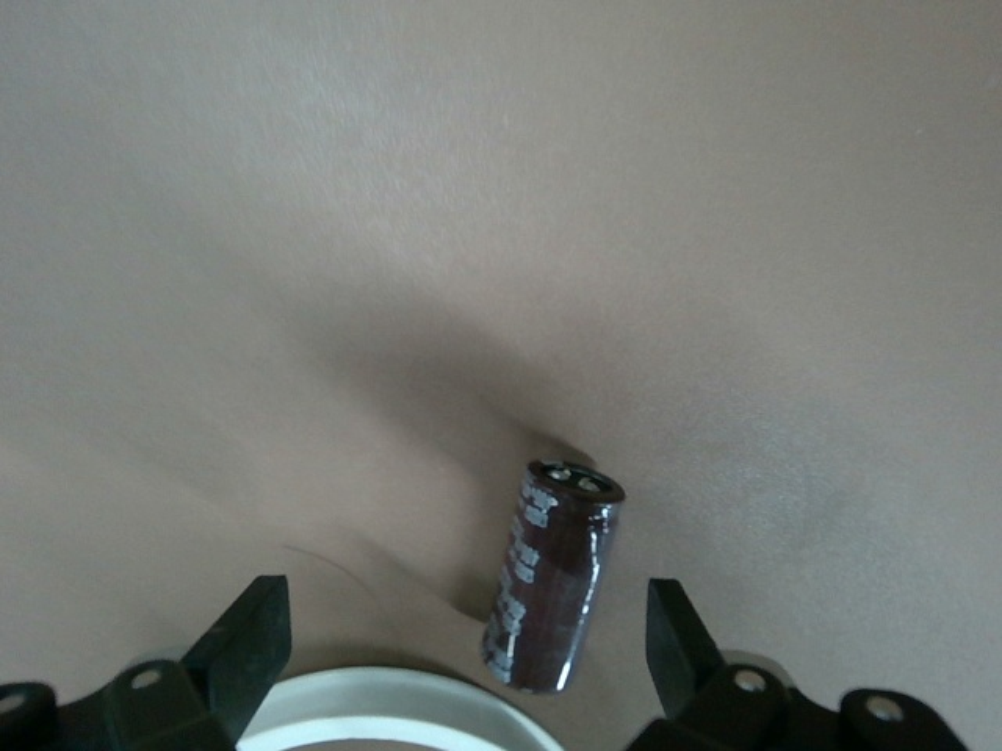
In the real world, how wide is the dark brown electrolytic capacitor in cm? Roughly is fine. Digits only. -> 3
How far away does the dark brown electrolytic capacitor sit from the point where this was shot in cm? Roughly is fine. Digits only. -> 17
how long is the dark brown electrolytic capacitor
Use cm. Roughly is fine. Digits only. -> 7
